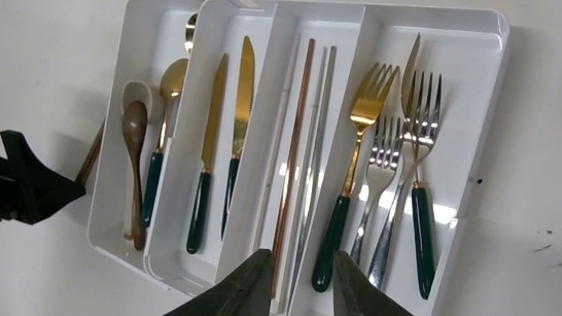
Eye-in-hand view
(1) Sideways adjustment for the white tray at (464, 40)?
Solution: Right: 0.111 meters
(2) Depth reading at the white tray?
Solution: Approximately 0.289 meters
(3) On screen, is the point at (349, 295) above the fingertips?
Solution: No
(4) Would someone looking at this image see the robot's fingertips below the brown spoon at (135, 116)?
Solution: Yes
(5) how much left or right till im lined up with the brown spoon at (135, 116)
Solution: Left: 0.182 meters
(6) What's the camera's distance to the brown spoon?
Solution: Approximately 0.411 meters
